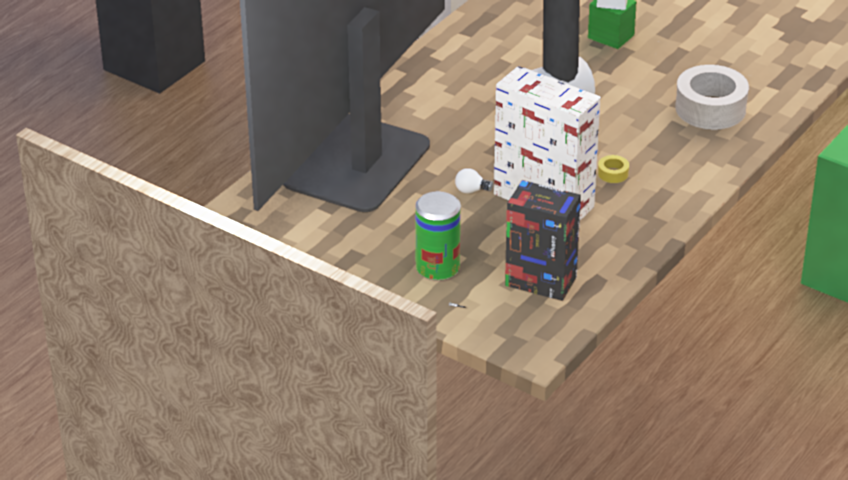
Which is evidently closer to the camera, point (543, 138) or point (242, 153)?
point (543, 138)

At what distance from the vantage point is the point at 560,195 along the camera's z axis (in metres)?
3.117

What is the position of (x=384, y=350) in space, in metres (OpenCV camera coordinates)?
(-0.049, 0.138, 2.701)

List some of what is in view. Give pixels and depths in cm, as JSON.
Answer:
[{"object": "block", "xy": [612, 24], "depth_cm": 367.4}, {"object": "monitor", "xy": [318, 87], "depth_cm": 322.0}]

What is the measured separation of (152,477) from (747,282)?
5.944 ft

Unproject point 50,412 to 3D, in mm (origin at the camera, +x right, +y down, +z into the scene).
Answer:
(-743, 343, 4299)

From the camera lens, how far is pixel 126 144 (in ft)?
16.438

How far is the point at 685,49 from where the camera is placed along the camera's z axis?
3698mm

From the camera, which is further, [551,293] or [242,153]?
[242,153]

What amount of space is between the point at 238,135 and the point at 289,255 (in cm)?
234.3

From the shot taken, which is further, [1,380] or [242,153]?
[242,153]

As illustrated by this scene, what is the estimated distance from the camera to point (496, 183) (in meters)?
3.362

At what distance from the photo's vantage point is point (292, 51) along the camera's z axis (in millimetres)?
3106

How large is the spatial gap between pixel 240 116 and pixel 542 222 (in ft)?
6.898

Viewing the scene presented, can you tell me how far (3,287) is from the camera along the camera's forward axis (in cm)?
460.5

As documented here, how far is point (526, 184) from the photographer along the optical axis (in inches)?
123.54

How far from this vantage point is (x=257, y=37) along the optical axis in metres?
2.994

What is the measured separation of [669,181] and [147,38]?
2010mm
